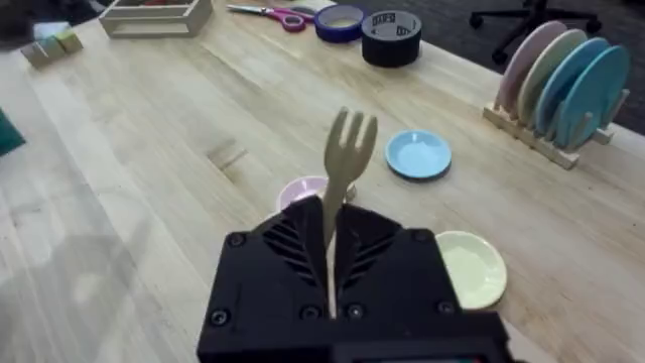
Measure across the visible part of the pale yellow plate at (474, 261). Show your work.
Actual size ≈ 7.3 cm
Opposite edges: (463, 232), (490, 305)
Size in pixels = √((490 - 463)² + (305 - 232)²) = 78 px
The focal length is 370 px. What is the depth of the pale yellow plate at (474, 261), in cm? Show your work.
Depth = focal length × actual size / size in pixels = 370 × 7.3 / 78 = 34.6 cm
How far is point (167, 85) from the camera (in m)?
0.610
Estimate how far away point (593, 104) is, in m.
0.398
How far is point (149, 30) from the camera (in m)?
0.716
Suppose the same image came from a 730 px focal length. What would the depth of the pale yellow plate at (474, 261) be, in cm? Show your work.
Depth = focal length × actual size / size in pixels = 730 × 7.3 / 78 = 68.3 cm
